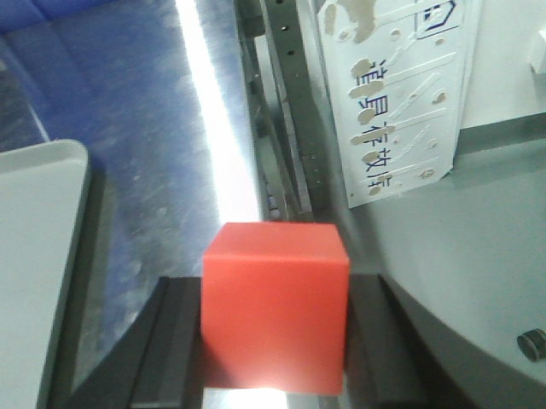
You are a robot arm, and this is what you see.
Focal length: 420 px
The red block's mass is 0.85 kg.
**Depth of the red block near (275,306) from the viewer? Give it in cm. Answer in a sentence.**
The camera's distance to the red block near (275,306) comes out to 9.6 cm.

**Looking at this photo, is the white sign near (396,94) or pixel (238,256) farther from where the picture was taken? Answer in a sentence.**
In this photo, of the white sign near (396,94) and pixel (238,256), the more distant one is the white sign near (396,94).

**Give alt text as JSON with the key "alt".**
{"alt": "A gripper's dark fingers holding a red block above a shiny dark blue surface, with a white slotted panel nearby."}

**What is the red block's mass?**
0.85 kg

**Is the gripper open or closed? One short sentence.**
The gripper is closed around a block.

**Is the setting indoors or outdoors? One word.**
Indoors

